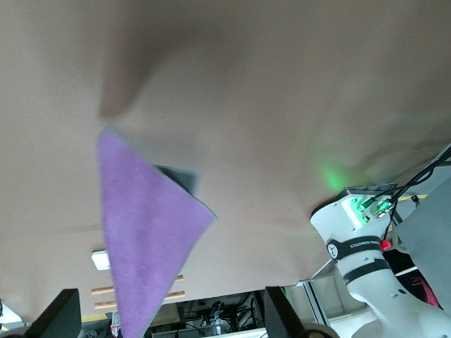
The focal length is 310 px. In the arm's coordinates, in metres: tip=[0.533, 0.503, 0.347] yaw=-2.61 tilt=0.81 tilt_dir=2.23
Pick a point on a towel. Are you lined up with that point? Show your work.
Towel: pixel (145, 233)
Where the gripper would land if lowered straight down: (144, 5)
Offset right in the picture ≈ -0.030 m
Offset up in the picture ≈ -0.184 m
Picture right, in the arm's axes = (cos(yaw), sin(yaw)) = (cos(-2.61), sin(-2.61)) = (-0.862, -0.507)
Picture up, in the arm's axes = (-sin(yaw), cos(yaw)) = (0.507, -0.862)
Move = offset right · picture right + offset up · picture up = -0.030 · (-0.862, -0.507) + (-0.184) · (0.507, -0.862) = (-0.067, 0.174) m
Goal = tip + move = (0.533, 0.503) + (-0.067, 0.174) = (0.466, 0.677) m
Length of the move = √((-0.067)² + 0.174²) = 0.186 m
Lined up (within 0.02 m)? 0.186 ≥ 0.02, so no
